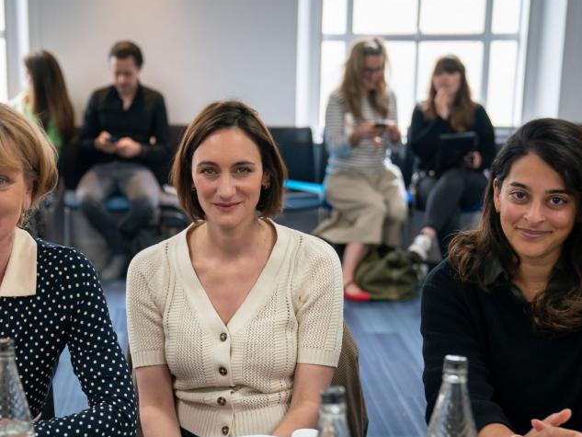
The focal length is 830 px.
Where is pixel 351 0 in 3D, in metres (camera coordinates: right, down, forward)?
(0.43, -1.54, 5.95)

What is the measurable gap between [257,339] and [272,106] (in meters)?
3.90

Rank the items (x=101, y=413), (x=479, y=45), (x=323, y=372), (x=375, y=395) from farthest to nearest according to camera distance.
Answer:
(x=479, y=45), (x=375, y=395), (x=323, y=372), (x=101, y=413)

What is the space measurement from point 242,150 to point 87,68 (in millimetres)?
3775

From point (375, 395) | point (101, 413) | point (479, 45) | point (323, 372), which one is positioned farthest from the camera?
point (479, 45)

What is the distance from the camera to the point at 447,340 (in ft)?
5.79

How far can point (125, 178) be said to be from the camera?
510 centimetres

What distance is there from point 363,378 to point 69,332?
7.35 ft

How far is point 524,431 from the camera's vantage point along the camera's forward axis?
1809mm

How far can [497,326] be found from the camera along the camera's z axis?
179 centimetres

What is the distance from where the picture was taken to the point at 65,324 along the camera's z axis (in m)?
1.64

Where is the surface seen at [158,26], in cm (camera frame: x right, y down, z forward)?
(-87, -127, 544)

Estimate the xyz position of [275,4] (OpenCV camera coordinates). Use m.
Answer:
(-0.10, -1.42, 5.51)

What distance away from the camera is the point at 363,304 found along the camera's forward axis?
4.82m

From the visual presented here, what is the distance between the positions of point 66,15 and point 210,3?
3.08ft

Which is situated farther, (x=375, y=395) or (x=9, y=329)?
(x=375, y=395)

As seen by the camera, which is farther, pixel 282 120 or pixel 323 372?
pixel 282 120

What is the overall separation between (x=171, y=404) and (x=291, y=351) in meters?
0.30

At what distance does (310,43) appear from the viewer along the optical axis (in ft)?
19.5

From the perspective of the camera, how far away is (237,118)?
77.0 inches

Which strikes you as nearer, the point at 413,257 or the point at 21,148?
the point at 21,148

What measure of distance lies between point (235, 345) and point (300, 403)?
190mm

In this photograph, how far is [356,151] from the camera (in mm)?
5036
